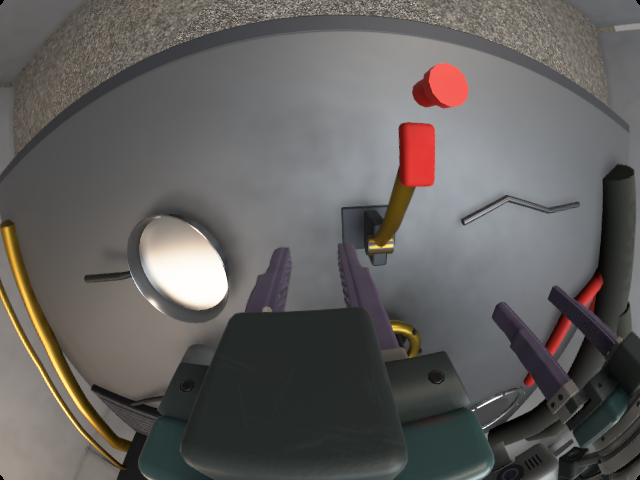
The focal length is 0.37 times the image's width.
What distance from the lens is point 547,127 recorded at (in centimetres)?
33.9

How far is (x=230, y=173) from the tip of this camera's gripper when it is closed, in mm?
301

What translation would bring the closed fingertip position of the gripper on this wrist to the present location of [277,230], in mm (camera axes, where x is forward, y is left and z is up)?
(266, 74, 29)

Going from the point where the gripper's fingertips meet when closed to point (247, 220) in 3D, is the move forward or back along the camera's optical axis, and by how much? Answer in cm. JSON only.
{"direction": "forward", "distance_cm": 25.8}

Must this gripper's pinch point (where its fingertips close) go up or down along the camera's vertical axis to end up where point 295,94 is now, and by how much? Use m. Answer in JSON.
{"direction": "up", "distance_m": 0.251}

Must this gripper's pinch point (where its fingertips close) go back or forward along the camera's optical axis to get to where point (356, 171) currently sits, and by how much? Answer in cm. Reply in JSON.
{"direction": "forward", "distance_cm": 22.7}

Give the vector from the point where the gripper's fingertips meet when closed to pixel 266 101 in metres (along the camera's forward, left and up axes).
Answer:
(0.178, 0.085, 0.242)

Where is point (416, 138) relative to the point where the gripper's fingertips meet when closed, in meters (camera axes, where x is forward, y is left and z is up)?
(0.002, -0.082, 0.093)

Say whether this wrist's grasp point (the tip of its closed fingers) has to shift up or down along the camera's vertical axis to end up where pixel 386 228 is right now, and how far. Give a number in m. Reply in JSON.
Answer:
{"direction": "up", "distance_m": 0.025}

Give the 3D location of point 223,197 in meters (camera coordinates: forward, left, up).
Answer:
(0.408, 0.176, 0.078)

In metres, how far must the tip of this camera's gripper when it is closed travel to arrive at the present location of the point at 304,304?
0.357

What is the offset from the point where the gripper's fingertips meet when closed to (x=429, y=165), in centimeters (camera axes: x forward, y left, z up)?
(1.0, -9.5, 7.3)

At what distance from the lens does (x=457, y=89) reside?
112mm

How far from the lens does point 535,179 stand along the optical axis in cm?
39.1

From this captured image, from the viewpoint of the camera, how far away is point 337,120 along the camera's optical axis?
1.185 ft

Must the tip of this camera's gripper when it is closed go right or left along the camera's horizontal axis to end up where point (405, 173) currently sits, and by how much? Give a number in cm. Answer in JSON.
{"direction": "right", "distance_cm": 7.4}

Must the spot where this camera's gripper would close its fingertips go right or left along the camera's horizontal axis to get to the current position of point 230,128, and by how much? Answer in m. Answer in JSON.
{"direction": "left", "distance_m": 0.150}

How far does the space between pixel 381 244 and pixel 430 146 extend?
18.1 centimetres
